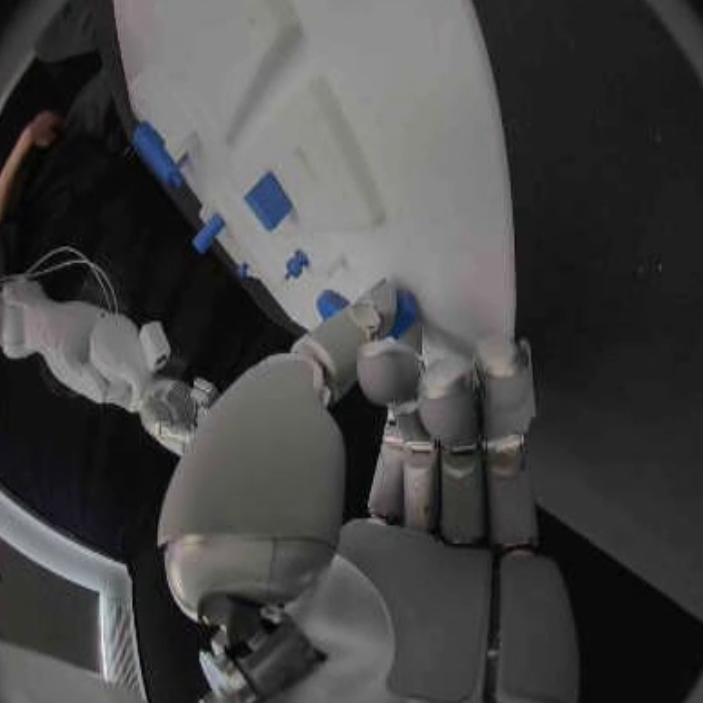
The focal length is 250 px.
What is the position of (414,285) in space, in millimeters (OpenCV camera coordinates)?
(36, -31, 141)

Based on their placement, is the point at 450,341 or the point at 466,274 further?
the point at 450,341

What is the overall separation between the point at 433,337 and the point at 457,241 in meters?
0.076

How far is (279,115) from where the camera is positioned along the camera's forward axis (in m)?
0.095

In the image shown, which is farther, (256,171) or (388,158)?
(256,171)

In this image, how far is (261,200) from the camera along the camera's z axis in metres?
0.127

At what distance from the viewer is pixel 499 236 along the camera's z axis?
83 mm

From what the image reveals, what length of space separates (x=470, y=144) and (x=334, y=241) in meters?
0.109

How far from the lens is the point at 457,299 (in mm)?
124

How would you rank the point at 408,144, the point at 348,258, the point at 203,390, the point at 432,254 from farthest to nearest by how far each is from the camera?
the point at 203,390, the point at 348,258, the point at 432,254, the point at 408,144

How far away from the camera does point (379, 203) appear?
0.360ft

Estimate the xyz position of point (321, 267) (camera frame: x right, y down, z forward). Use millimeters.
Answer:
(-24, -56, 201)

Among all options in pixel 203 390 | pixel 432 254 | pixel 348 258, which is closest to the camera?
pixel 432 254

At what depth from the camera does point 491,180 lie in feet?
0.226

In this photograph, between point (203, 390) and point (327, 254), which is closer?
point (327, 254)

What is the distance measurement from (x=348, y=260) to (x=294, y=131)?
82 millimetres

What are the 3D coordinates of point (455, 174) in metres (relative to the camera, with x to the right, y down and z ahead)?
(0.036, -0.051, 0.076)

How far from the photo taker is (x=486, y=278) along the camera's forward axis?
0.330 ft

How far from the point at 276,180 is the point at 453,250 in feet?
0.335

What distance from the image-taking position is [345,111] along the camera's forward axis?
83 millimetres

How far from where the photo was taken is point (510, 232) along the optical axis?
79 millimetres
